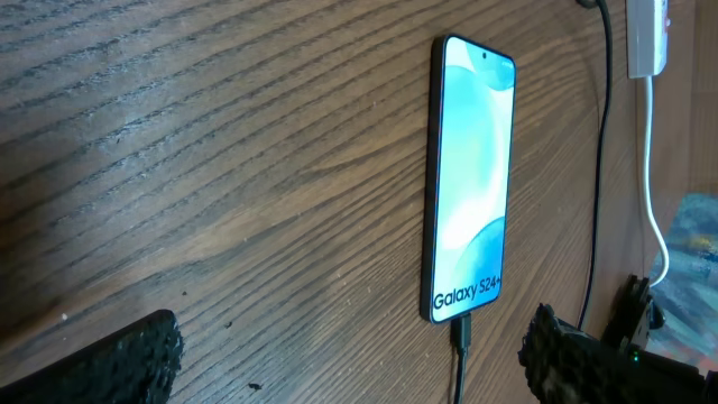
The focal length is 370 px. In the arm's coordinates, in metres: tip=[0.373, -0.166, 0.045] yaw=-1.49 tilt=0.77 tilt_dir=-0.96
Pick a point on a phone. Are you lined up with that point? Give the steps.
Phone: at (472, 71)
Spot straight below the gripper: (260, 278)
Offset right in the image ≈ 0.122 m
Offset up in the image ≈ 0.097 m
Image right, in the arm's axes = (cos(yaw), sin(yaw)) = (cos(-1.49), sin(-1.49)) = (0.081, -0.997)
Image up, in the arm's axes = (-sin(yaw), cos(yaw)) = (0.997, 0.081)
Move = offset right * image right + offset up * image up = 0.122 * (0.081, -0.997) + 0.097 * (0.997, 0.081) = (0.107, -0.114) m
Target = tip + move = (0.373, -0.166) + (0.107, -0.114) = (0.480, -0.280) m
Length of the move = sqrt(0.107^2 + (-0.114)^2) = 0.156 m
Lined up (within 0.02 m)? 0.156 >= 0.02, so no
